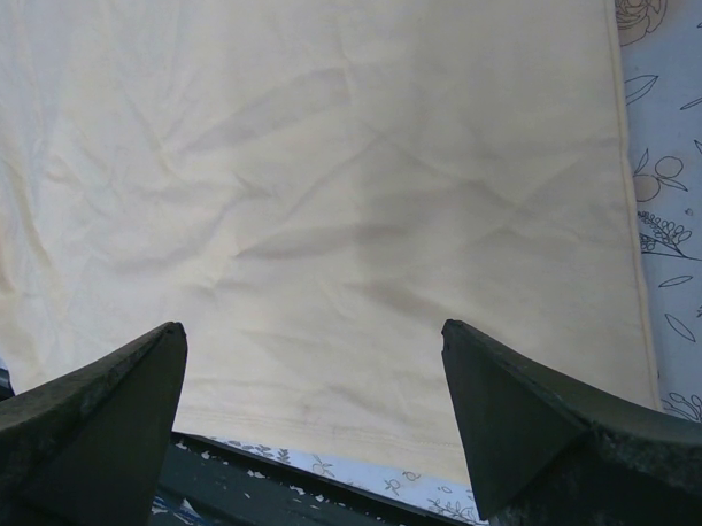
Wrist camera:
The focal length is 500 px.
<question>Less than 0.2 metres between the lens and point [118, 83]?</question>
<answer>No</answer>
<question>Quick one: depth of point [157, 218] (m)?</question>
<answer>~0.329 metres</answer>
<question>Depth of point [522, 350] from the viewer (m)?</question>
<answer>~0.231 metres</answer>
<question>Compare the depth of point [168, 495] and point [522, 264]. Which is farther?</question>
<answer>Point [168, 495]</answer>
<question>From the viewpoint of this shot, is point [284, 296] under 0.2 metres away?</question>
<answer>No</answer>
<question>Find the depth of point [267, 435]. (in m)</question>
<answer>~0.320 metres</answer>
